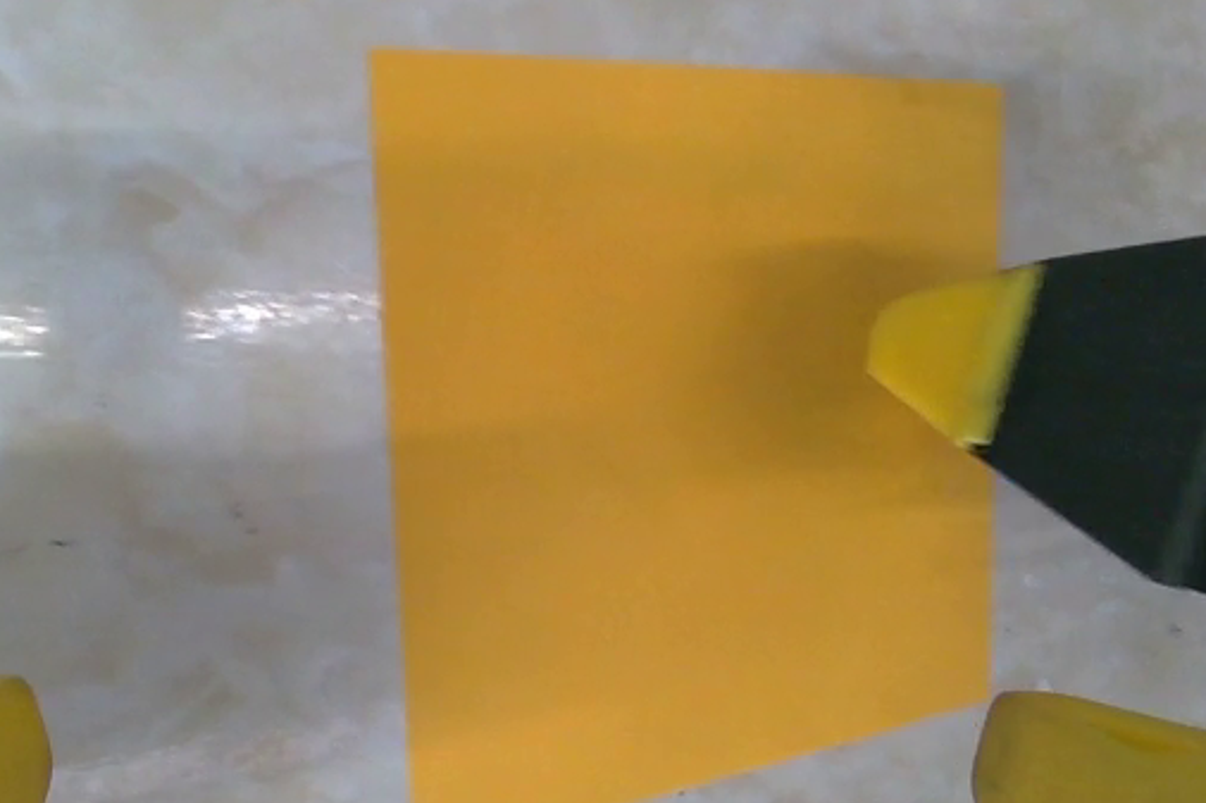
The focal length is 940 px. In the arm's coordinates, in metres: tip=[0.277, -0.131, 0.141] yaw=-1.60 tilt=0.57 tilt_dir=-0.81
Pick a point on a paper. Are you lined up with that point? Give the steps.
Paper: at (687, 444)
Spot straight below the gripper: (276, 509)
Offset right in the picture ~ 0.109 m
Offset up in the picture ~ 0.010 m
Picture right, in the arm's axes = (cos(yaw), sin(yaw)) = (cos(-1.60), sin(-1.60)) = (-0.029, -1.000)
Picture up, in the arm's axes = (-sin(yaw), cos(yaw)) = (1.000, -0.029)
Move = offset right * picture right + offset up * picture up = 0.109 * (-0.029, -1.000) + 0.010 * (1.000, -0.029) = (0.007, -0.109) m
Goal = tip + move = (0.277, -0.131) + (0.007, -0.109) = (0.284, -0.240) m
Distance to move = sqrt(0.007**2 + (-0.109)**2) = 0.109 m
Lined up (within 0.02 m)? 0.109 >= 0.02, so no
